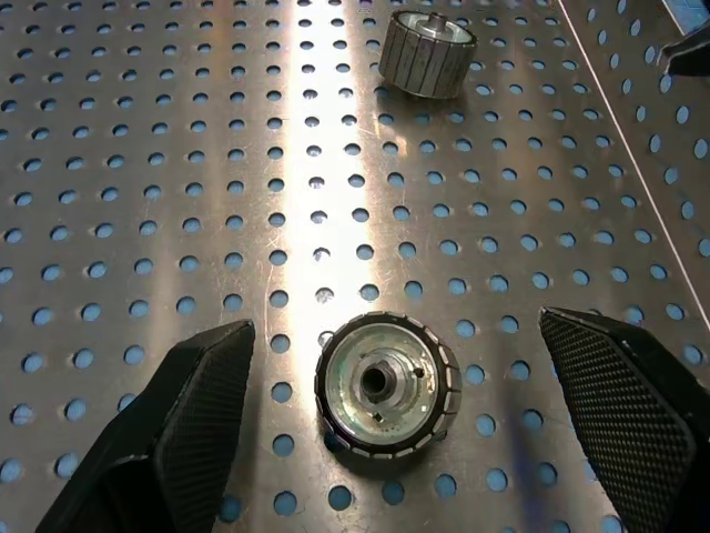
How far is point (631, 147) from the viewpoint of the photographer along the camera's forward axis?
0.182m

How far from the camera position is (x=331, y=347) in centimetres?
11.3

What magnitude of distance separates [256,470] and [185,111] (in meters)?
0.135

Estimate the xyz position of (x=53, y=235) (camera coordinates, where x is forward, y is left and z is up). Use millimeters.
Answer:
(149, 103, 13)

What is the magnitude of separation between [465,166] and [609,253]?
6.1cm

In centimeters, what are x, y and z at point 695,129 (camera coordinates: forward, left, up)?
(16.4, -12.9, 5.4)

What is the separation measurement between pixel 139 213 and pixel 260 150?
49 millimetres

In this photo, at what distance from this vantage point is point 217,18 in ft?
0.642

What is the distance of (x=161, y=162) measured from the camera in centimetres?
16.1

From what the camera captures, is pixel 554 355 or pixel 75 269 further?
pixel 75 269

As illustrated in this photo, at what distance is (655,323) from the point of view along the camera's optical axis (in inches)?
5.67

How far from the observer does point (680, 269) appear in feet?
0.505

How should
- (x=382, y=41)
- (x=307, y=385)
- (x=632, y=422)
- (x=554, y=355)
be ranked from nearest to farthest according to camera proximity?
(x=632, y=422), (x=554, y=355), (x=307, y=385), (x=382, y=41)

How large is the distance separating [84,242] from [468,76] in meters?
0.166

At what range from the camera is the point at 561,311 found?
0.332 ft

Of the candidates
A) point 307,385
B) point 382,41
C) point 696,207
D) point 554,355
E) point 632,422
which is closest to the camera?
point 632,422

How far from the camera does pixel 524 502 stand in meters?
0.118

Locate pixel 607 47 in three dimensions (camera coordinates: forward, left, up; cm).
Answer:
(19.9, -11.7, 10.4)

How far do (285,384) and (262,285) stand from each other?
3.3 centimetres

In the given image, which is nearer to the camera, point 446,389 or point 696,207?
point 446,389

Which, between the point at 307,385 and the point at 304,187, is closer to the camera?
the point at 307,385

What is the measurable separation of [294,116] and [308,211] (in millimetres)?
46

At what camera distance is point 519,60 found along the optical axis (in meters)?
0.197
